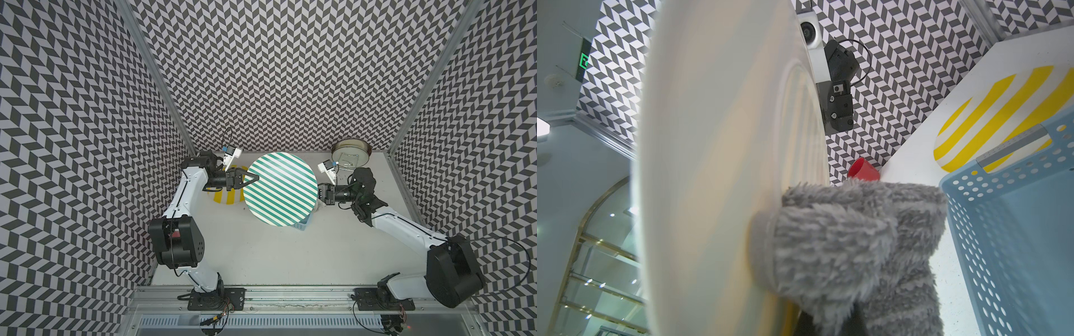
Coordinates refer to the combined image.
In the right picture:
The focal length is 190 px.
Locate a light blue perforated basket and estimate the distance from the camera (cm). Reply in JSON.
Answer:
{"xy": [1018, 233], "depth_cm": 24.4}

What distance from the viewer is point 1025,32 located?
17.52 inches

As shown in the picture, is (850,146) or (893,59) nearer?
(893,59)

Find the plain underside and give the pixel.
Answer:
[710,145]

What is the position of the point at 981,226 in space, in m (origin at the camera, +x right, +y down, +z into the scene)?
(0.283, 0.087, 0.286)

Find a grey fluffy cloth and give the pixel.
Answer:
[852, 239]

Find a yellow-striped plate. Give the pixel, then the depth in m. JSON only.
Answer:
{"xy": [991, 116], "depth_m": 0.393}

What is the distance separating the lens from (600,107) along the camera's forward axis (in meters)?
0.66

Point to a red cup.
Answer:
(862, 170)

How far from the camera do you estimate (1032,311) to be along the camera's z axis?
196 mm

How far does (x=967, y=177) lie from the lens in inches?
12.16

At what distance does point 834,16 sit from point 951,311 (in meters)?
0.67

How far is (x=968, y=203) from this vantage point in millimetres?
320

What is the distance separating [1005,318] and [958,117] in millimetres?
422

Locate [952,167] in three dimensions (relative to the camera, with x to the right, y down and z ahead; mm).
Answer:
(328, -2, 408)

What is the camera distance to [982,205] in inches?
11.93

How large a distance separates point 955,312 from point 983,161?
0.714 feet

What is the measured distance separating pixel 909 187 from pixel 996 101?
529 millimetres

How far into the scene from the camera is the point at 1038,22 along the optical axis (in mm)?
412

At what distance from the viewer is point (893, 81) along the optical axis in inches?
24.03

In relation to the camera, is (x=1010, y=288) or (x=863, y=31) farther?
(x=863, y=31)

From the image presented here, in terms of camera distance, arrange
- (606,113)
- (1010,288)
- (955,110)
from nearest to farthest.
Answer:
(1010,288), (955,110), (606,113)
